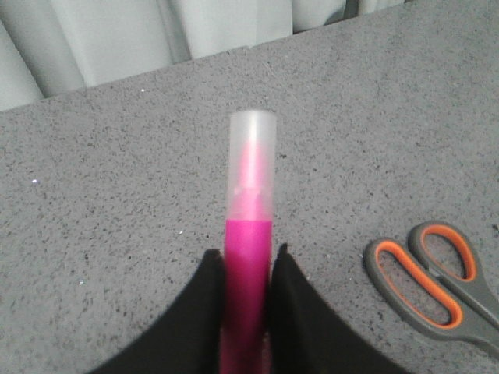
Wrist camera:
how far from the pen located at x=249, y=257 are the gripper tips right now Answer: 16 mm.
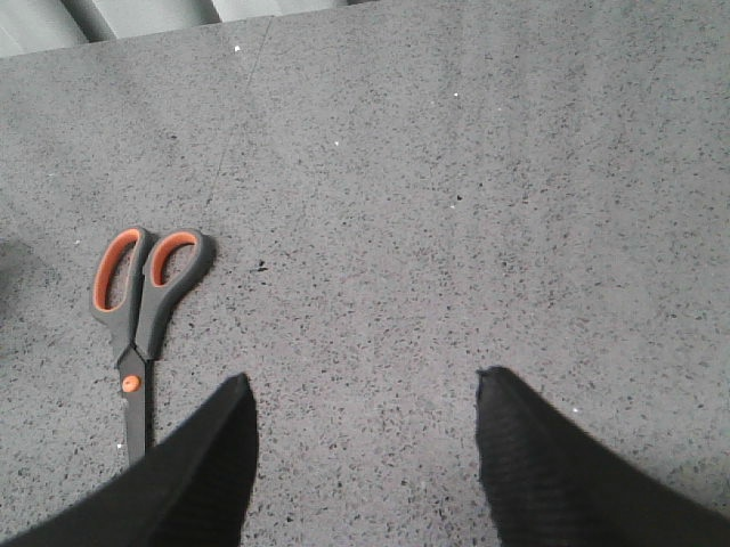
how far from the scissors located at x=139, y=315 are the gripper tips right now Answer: 265 mm.
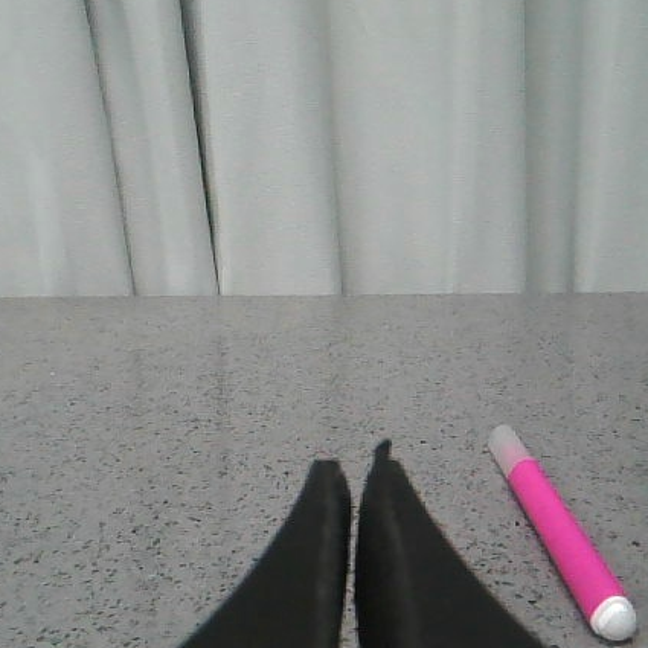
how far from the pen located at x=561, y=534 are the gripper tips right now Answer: 193 mm.
